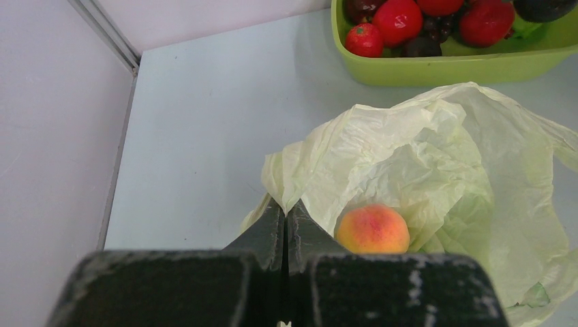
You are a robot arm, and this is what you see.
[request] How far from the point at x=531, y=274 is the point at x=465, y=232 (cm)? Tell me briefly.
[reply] They're about 8.4 cm apart.
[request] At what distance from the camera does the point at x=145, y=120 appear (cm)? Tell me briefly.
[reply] It's 55.1 cm away.
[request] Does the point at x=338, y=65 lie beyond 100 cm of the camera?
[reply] No
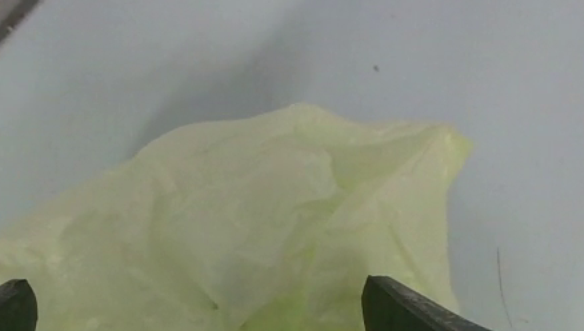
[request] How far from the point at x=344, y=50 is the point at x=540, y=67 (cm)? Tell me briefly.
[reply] They're about 8.4 cm apart.
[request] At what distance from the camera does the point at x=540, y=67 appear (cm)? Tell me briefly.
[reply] It's 27.2 cm away.
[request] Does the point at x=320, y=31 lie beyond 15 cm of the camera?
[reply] Yes
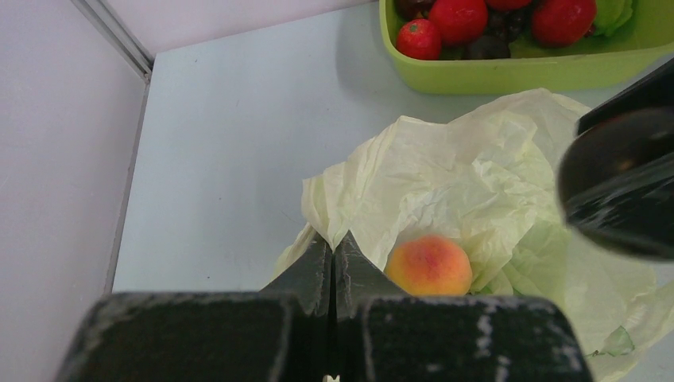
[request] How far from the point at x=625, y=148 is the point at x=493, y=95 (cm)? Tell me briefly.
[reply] They're about 37.1 cm apart.
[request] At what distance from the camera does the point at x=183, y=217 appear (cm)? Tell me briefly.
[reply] It's 46.6 cm away.
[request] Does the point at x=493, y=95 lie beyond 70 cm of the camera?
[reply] No
